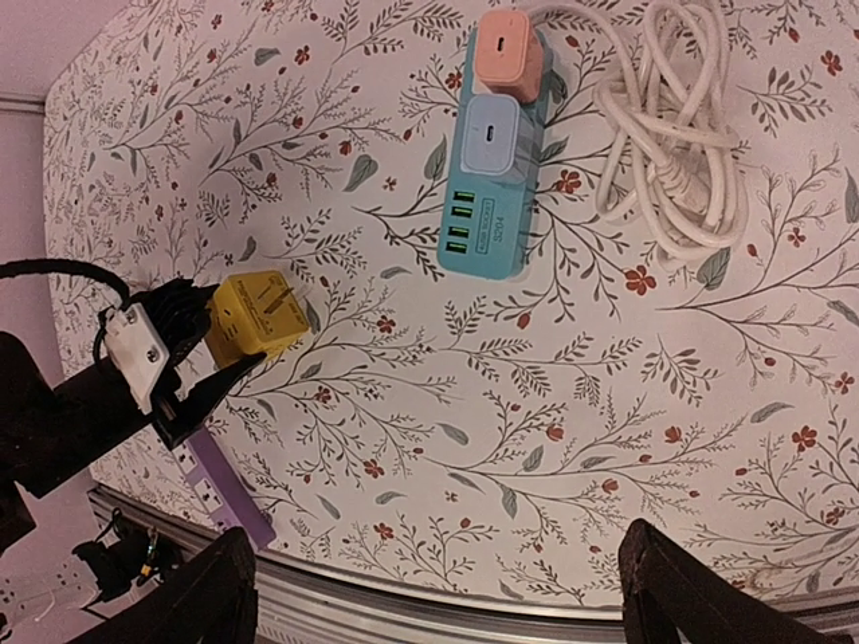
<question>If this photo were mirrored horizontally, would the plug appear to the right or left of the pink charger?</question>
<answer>right</answer>
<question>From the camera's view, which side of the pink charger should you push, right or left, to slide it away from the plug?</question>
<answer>left</answer>
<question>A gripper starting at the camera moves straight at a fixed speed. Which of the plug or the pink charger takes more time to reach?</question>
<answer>the plug</answer>
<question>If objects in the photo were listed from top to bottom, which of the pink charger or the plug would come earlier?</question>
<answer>the pink charger</answer>
